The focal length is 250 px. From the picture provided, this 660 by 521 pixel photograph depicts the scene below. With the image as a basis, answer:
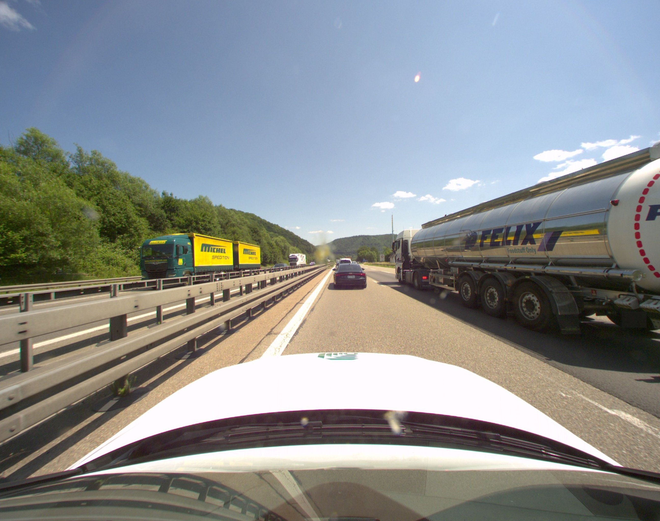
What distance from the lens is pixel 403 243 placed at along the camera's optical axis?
15.6 metres

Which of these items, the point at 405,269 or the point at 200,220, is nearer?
the point at 405,269

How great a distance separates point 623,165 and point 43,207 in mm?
30566

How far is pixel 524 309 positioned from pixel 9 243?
92.9 feet

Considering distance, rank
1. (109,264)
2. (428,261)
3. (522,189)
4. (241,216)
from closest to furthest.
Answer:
1. (522,189)
2. (428,261)
3. (109,264)
4. (241,216)

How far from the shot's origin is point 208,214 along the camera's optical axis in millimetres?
52057

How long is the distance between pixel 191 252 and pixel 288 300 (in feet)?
40.1

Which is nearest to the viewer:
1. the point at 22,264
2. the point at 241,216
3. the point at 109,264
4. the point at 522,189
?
the point at 522,189

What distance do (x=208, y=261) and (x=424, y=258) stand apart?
56.9 ft

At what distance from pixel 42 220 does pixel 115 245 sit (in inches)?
482

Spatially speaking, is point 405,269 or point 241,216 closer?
point 405,269

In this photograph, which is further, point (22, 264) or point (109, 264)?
point (109, 264)

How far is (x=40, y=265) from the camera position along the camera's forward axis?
765 inches

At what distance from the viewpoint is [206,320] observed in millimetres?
4011

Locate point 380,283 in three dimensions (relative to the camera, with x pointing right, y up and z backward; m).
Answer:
(3.17, -1.64, -17.16)

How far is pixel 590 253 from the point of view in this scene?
4317mm

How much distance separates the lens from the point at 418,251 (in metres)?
13.3

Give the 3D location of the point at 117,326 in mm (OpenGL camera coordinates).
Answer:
(-2450, -747, -2786)

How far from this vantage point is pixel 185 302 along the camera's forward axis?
4121 mm

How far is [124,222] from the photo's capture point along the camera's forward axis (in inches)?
1248

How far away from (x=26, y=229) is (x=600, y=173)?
97.2 ft

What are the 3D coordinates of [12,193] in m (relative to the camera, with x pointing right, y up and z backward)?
(-23.30, 4.70, -17.87)

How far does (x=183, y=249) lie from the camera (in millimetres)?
19893
